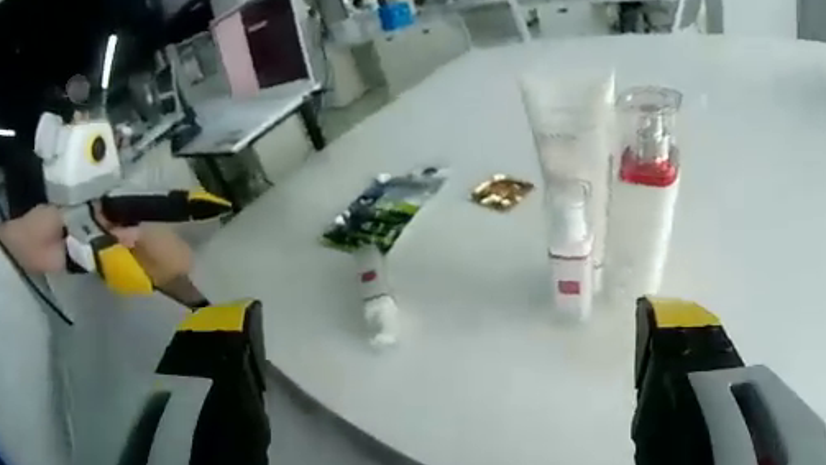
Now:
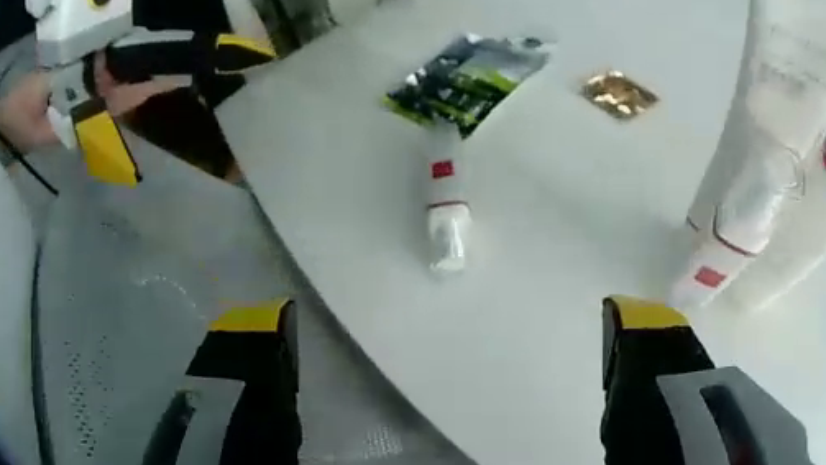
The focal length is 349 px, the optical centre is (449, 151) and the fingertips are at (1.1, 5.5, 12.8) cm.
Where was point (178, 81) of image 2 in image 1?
[158, 228]
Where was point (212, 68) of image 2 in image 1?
[187, 217]
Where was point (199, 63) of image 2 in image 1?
[176, 213]
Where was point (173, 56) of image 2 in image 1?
[154, 207]
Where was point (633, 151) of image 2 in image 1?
[515, 230]
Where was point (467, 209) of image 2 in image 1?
[391, 300]
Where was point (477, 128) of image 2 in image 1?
[393, 246]
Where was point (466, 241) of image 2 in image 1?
[395, 321]
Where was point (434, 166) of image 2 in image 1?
[363, 275]
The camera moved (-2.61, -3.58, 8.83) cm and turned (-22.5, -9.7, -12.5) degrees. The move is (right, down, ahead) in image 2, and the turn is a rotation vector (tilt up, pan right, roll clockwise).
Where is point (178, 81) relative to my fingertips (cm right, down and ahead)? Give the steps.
Match in image 1: (158, 228)
Lens distortion: too large to triangulate
Depth ≈ 20.5 cm
Right of the camera ≈ -20.9 cm
Down from the camera ≈ -5.4 cm
Offset = (right, down, depth) - fingertips = (-20.9, -5.4, 20.5) - (1.1, 5.5, 12.8) = (-22.0, -10.9, 7.7) cm
Would the fingertips close on that exact spot? no
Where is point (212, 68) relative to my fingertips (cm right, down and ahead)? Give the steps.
Match in image 1: (187, 217)
Lens distortion: too large to triangulate
Depth ≈ 21.2 cm
Right of the camera ≈ -17.7 cm
Down from the camera ≈ -6.2 cm
Offset = (right, down, depth) - fingertips = (-17.7, -6.2, 21.2) - (1.1, 5.5, 12.8) = (-18.8, -11.7, 8.4) cm
Would the fingertips close on that exact spot? no
